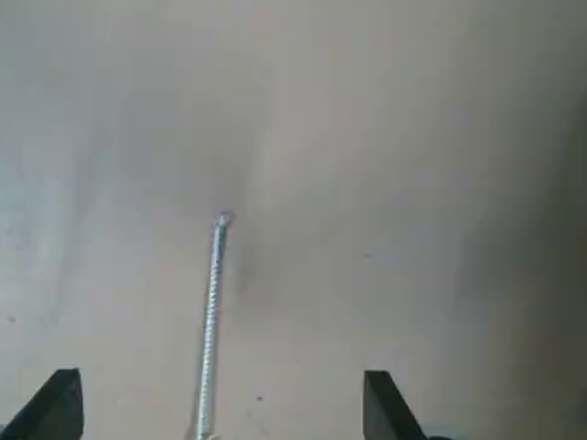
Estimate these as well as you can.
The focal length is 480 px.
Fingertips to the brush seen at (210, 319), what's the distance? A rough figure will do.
2 in
